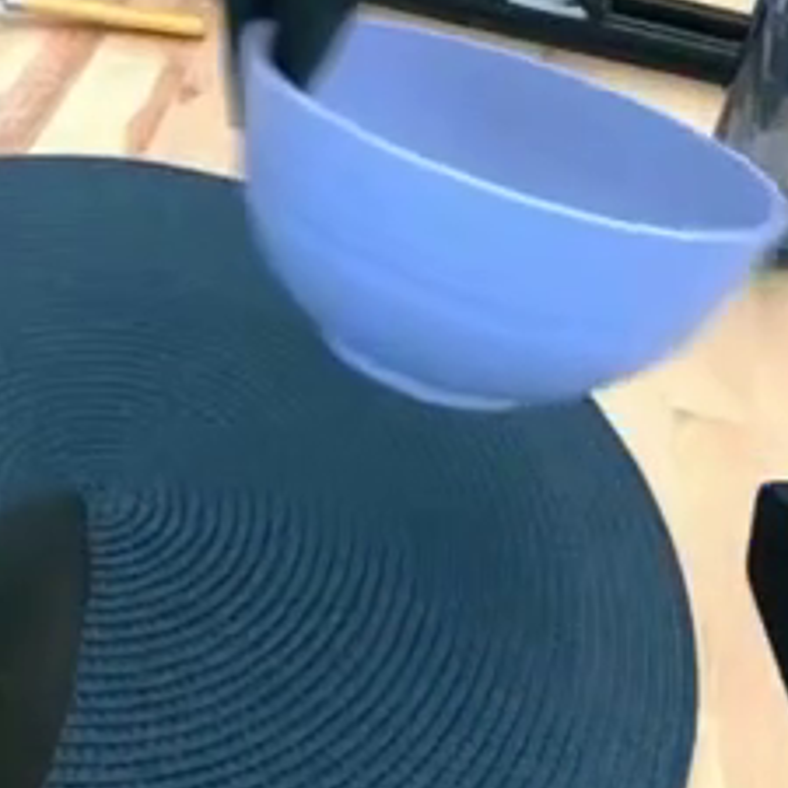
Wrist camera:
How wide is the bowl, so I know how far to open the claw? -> About 12.8 cm.
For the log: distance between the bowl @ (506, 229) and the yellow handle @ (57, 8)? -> About 40.0 cm.
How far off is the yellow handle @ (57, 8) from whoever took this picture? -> About 59.3 cm.
